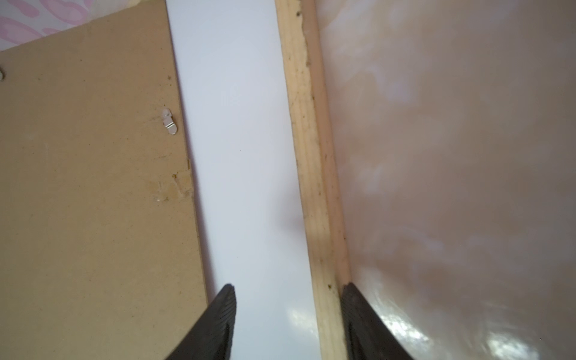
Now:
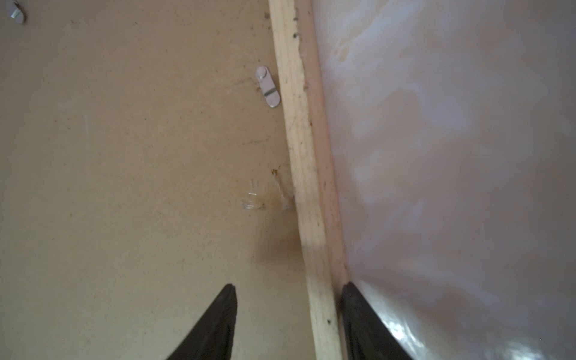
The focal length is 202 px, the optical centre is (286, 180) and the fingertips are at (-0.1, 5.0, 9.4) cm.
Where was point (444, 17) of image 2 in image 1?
[393, 11]
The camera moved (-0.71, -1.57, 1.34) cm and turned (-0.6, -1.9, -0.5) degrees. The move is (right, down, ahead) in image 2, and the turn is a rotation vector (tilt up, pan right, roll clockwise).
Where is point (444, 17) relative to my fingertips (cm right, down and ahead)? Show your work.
Same point in image 1: (393, 11)
Lens distortion: small
Without the rotation = (393, 11) rotated by (0.6, 1.9, 0.5) degrees = (404, 5)
Shift in x = 404 - 444 = -40 px
Pixels from centre = 404 - 286 = 118 px
Depth = (focal length × move right - pixels from centre × move ahead) / shift = (202 × (-0.71) - 118 × 1.34) / (-40) = (-143.42 - 158.12) / (-40) = -301.54 / (-40) = 7.5 cm
Right of the camera ≈ 5.9 cm
Down from the camera ≈ -5.7 cm
Offset = (right, down, depth) - fingertips = (5.9, -5.7, 7.5) - (-0.1, 5.0, 9.4) = (6.0, -10.7, -1.9) cm
Between the fingers? no
